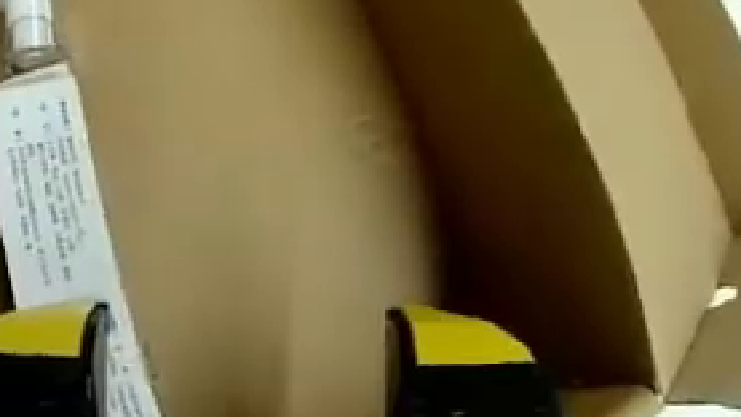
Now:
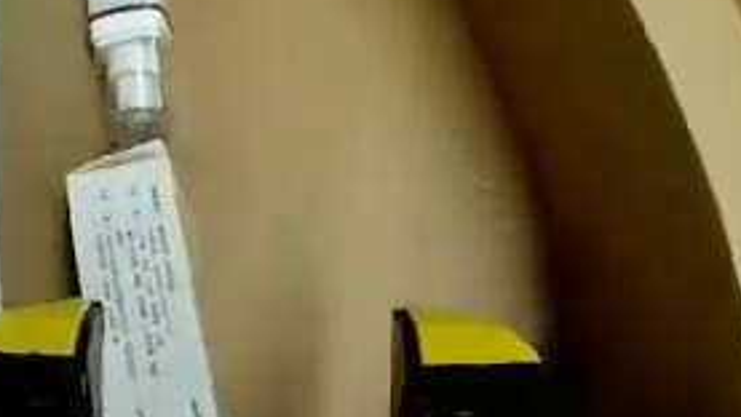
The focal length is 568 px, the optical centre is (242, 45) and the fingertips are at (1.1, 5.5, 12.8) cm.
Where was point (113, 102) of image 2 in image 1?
[10, 45]
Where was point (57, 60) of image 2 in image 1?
out of view
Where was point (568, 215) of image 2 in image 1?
[451, 156]
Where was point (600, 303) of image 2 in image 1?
[488, 234]
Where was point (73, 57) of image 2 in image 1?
out of view
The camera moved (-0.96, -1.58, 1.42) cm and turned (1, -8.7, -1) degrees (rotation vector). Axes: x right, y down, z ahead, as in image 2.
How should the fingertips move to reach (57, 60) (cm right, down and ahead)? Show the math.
In image 1: out of view, so can't triangulate
Estimated depth ≈ 16.7 cm
Right of the camera ≈ -5.7 cm
Down from the camera ≈ 0.5 cm
Offset = (right, down, depth) − fingertips = (-5.7, 0.5, 16.7) − (1.1, 5.5, 12.8) = (-6.8, -5.0, 3.9) cm
If I closed now, would that point be between the fingertips? no
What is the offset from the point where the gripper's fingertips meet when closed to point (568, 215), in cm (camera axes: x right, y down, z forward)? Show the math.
In image 1: (451, 156)
Lens distortion: too large to triangulate
Estimated depth ≈ 15.6 cm
Right of the camera ≈ 10.5 cm
Down from the camera ≈ 5.5 cm
Offset = (right, down, depth) − fingertips = (10.5, 5.5, 15.6) − (1.1, 5.5, 12.8) = (9.4, 0.0, 2.8) cm
If I closed now, would that point be between the fingertips? no
